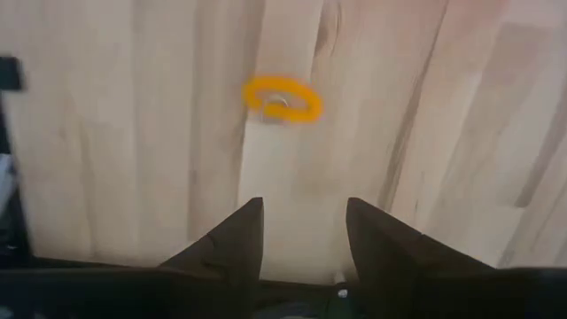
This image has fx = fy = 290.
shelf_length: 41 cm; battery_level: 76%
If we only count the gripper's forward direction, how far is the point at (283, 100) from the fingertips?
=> about 142 millimetres
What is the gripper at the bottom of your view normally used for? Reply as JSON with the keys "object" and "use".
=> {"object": "gripper", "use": "grasping and holding objects"}
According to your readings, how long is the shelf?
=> 41 cm
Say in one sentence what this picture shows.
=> An orange ring-shaped object lies on a pale wooden surface, with the two dark fingers of my gripper reaching in from the bottom edge.
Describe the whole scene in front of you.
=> I'm looking at a light wooden surface made of joined planks with visible grain. A blurry orange loop lies on it in the upper middle of the view, and my two black gripper fingers are open at the bottom. Some dark shapes are visible along the left edge.
